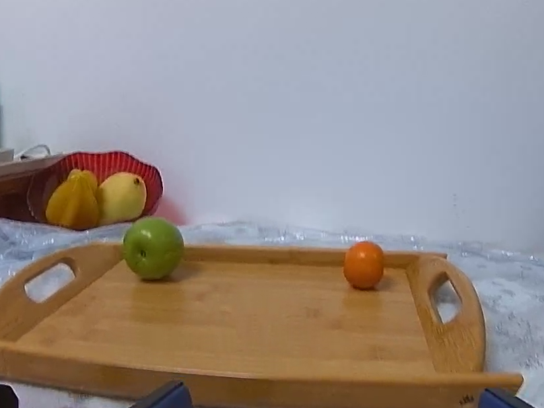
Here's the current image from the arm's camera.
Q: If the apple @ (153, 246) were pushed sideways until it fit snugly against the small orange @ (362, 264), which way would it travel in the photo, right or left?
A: right
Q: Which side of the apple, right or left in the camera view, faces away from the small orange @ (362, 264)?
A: left
